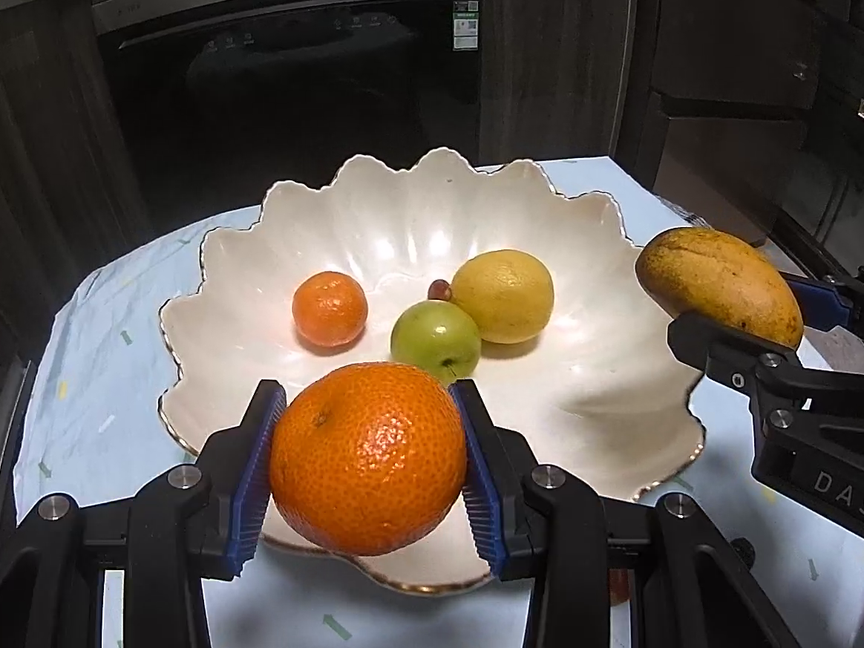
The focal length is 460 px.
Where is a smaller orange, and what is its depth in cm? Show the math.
Location: (331, 301)
Endpoints: (319, 272), (340, 346)
Size in the image = √((340 - 319)² + (346 - 272)²) = 77 px
Real size ≈ 4.5 cm
Distance from the camera = focal length · real size / size in the image = 460 · 4.5 / 77 = 26.9 cm
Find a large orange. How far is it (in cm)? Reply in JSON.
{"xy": [368, 449], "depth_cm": 8.3}
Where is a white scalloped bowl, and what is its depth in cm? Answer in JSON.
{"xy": [599, 392], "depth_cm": 22.7}
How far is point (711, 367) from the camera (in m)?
0.117
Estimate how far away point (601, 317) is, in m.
0.258
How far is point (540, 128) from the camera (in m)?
0.785
